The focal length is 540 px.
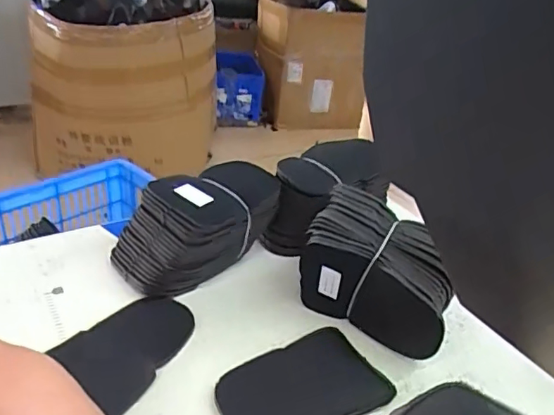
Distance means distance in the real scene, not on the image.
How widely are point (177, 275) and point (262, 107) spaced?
2.460 meters

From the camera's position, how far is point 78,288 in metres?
0.556

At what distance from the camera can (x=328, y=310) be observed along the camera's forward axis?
1.797 ft

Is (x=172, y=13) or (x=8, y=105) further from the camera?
(x=8, y=105)

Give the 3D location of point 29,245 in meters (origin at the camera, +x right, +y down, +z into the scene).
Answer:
(-0.280, 0.043, 0.601)

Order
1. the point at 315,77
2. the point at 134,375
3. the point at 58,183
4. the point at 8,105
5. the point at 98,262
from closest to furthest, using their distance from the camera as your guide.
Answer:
the point at 134,375 → the point at 98,262 → the point at 58,183 → the point at 8,105 → the point at 315,77

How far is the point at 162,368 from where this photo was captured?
47.1 cm

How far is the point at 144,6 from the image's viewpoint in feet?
6.865

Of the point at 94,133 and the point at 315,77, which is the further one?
the point at 315,77

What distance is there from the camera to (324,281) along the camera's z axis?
52.8cm

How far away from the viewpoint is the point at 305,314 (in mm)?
547

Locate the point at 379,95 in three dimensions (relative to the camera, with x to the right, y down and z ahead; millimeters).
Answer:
(115, -127, 608)

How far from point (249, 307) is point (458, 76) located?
32.8cm

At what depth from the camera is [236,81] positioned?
263.0cm

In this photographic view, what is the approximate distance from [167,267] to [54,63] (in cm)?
159.3

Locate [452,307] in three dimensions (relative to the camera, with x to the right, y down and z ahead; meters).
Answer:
(0.186, 0.106, 0.570)

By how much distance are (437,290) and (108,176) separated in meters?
0.792

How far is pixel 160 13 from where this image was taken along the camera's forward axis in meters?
1.893

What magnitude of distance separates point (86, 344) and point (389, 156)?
383mm

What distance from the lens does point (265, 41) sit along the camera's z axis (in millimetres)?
2662

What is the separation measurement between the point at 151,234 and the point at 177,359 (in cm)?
12.7

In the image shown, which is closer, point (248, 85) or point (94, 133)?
point (94, 133)

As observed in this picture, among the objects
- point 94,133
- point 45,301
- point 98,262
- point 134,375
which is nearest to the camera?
point 134,375
